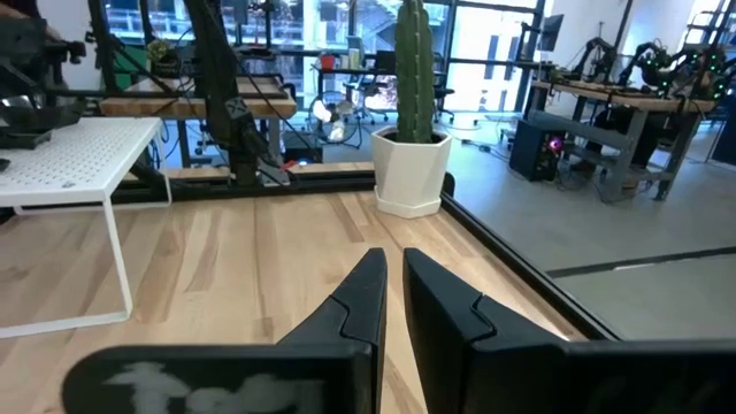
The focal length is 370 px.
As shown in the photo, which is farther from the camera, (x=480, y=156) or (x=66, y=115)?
(x=480, y=156)

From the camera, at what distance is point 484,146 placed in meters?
4.34

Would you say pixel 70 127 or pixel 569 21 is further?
pixel 569 21

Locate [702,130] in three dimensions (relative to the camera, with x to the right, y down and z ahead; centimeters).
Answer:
(388.5, -85.3, 427.9)

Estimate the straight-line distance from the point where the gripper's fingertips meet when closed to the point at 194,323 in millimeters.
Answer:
370

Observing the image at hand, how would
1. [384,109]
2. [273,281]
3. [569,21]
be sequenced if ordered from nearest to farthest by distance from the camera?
[273,281] → [569,21] → [384,109]

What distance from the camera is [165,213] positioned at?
636 mm

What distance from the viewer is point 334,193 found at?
76.0 cm

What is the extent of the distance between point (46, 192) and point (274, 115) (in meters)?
1.37

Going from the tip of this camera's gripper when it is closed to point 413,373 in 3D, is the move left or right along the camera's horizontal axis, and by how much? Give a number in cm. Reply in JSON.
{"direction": "right", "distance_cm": 3.6}

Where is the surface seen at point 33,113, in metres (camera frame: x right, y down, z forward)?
(-0.430, -0.118, 0.482)

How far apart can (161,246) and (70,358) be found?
20.8 cm

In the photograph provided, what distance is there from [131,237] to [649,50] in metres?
3.94

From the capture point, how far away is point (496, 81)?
15.986ft

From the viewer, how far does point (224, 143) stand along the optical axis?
0.67 metres

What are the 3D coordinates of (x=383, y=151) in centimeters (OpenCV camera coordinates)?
(3.1, -9.2, 64.5)

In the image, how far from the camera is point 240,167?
70.0cm

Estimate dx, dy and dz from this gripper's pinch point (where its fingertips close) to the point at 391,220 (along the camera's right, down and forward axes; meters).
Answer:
(0.036, 0.009, 0.554)

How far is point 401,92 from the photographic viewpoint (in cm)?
63.6

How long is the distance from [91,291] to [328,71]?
4118mm

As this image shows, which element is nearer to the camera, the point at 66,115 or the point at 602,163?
the point at 66,115

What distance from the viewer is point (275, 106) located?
1.63 m

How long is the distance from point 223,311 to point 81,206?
0.40 metres

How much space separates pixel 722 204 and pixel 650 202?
0.66m

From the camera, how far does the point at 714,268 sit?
2231 mm

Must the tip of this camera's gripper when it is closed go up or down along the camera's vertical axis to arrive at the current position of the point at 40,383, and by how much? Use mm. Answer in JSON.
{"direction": "down", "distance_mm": 138}

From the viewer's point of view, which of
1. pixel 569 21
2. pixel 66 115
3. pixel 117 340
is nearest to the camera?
pixel 117 340
